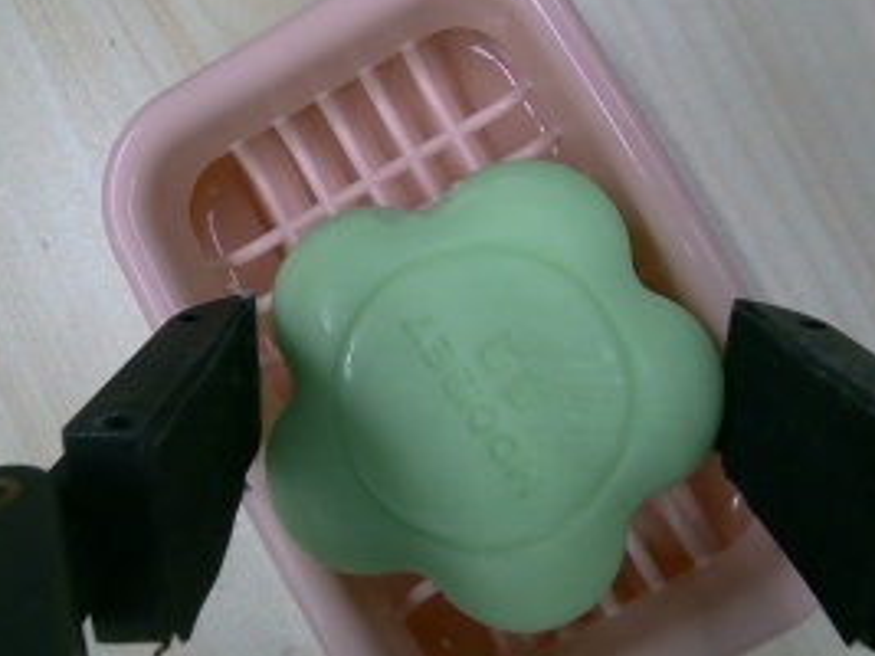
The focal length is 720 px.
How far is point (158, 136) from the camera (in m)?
0.116
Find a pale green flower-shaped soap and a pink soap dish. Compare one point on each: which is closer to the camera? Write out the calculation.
Pale green flower-shaped soap: pixel (503, 408), depth ≈ 9.1 cm
Pink soap dish: pixel (437, 73), depth ≈ 12.7 cm
Depths: 9.1 < 12.7
Closer: pale green flower-shaped soap
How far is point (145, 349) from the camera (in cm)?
8.0
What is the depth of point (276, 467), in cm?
8.1
